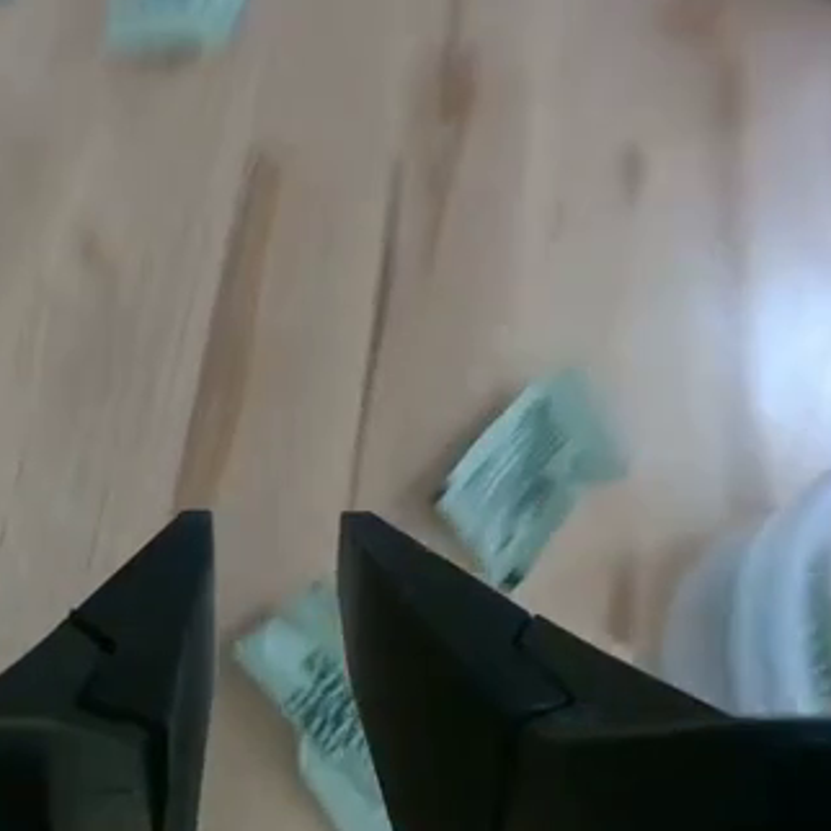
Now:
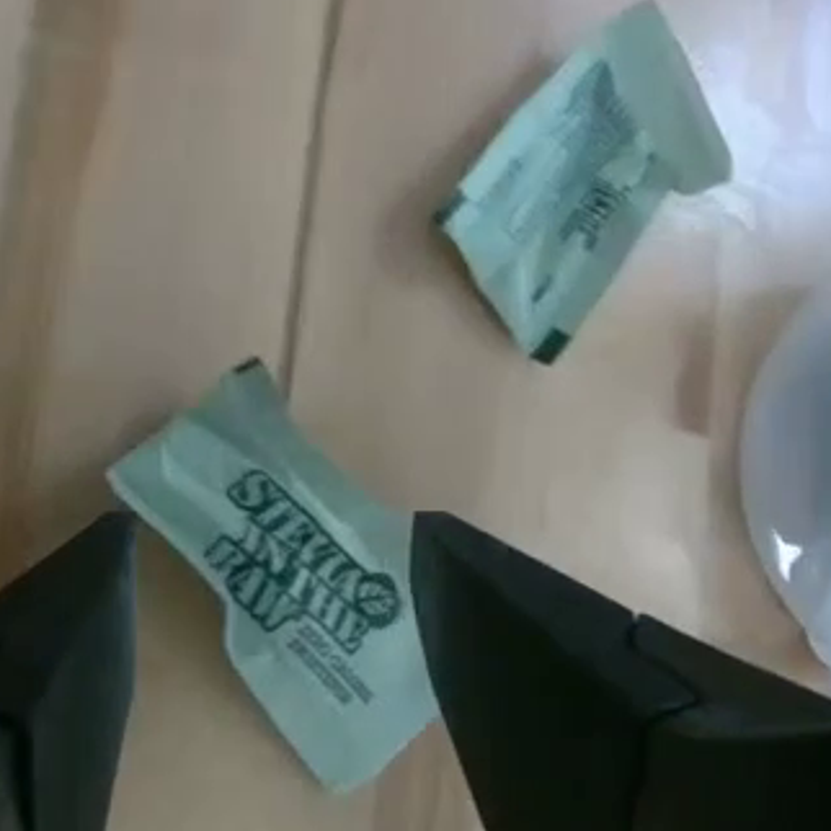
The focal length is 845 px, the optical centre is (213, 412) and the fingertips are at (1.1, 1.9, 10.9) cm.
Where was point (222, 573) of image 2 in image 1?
[298, 717]
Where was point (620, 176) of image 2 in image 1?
[554, 472]
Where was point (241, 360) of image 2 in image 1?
[311, 583]
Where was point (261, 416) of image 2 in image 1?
[323, 618]
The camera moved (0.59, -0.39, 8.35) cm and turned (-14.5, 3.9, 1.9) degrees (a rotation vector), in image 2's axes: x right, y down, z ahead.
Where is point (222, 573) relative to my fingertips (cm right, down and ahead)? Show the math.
In image 1: (298, 717)
Lens distortion: small
With the camera's turn undone = (298, 717) rotated by (14.5, -3.9, -1.9) degrees = (243, 488)
Disparity in y = 488 − 573 = -85 px
Pixels from centre = 488 − 412 = 76 px
Depth = (focal length × move down − pixels from centre × move ahead) / disparity = (845 × (-0.39) − 76 × 8.35) / (-85) = (-329.55 − 634.6) / (-85) = -964.15 / (-85) = 11.3 cm
Right of the camera = (x − centre x) × depth / focal length = (222 − 213) × 11.3 / 845 = 0.1 cm
Down from the camera = (y − centre y) × depth / focal length = (573 − 412) × 11.3 / 845 = 2.2 cm
Offset = (right, down, depth) − fingertips = (0.1, 2.2, 11.3) − (1.1, 1.9, 10.9) = (-1.0, 0.3, 0.4) cm
Between the fingers? yes
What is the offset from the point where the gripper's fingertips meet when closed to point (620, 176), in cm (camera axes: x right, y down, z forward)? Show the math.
In image 1: (554, 472)
Lens distortion: small
With the camera's turn undone = (554, 472) rotated by (14.5, -3.9, -1.9) degrees = (492, 247)
Disparity in x = 492 − 620 = -128 px
Pixels from centre = 492 − 213 = 279 px
Depth = (focal length × move right − pixels from centre × move ahead) / disparity = (845 × 0.59 − 279 × 8.35) / (-128) = (498.55 − 2329.65) / (-128) = -1831.1 / (-128) = 14.3 cm
Right of the camera = (x − centre x) × depth / focal length = (620 − 213) × 14.3 / 845 = 6.9 cm
Down from the camera = (y − centre y) × depth / focal length = (176 − 412) × 14.3 / 845 = -4.0 cm
Offset = (right, down, depth) − fingertips = (6.9, -4.0, 14.3) − (1.1, 1.9, 10.9) = (5.8, -5.9, 3.4) cm
Between the fingers? no
